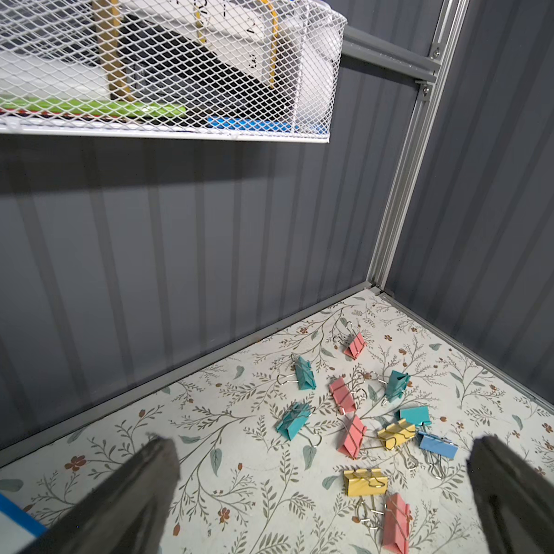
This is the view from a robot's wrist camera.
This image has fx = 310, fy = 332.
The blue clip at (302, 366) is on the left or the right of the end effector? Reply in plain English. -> Measured against the claw, the blue clip at (302, 366) lies left.
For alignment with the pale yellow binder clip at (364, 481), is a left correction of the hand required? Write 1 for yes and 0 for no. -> 0
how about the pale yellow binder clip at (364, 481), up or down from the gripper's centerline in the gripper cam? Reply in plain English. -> In the gripper's camera frame, the direction toward the pale yellow binder clip at (364, 481) is down.
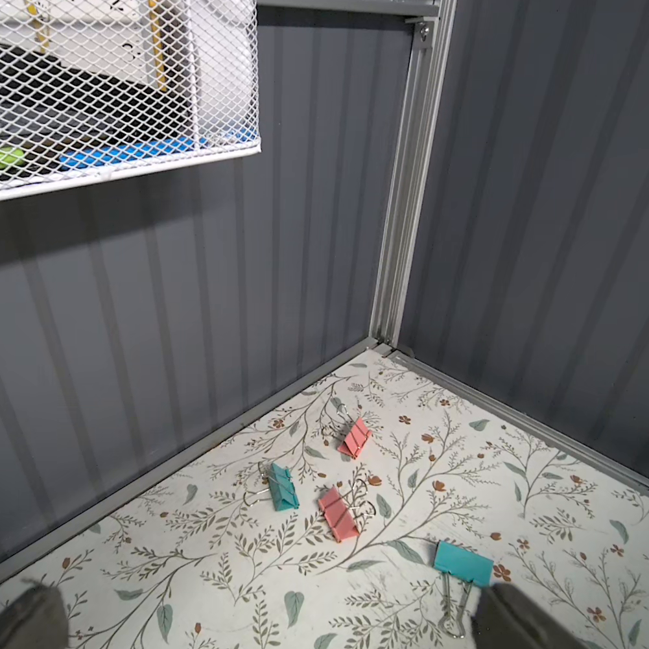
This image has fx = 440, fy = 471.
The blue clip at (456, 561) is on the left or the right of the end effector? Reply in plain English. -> Measured against the claw, the blue clip at (456, 561) lies right.
